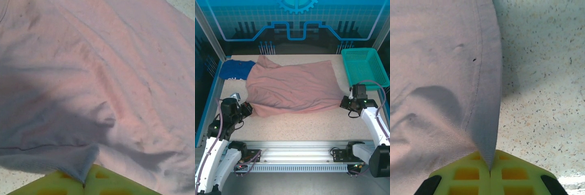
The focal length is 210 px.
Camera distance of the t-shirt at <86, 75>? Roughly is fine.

33cm

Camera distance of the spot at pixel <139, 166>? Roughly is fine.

33cm

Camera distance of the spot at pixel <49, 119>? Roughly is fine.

28cm

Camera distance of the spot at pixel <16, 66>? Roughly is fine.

27cm

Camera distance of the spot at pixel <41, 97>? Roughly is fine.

28cm

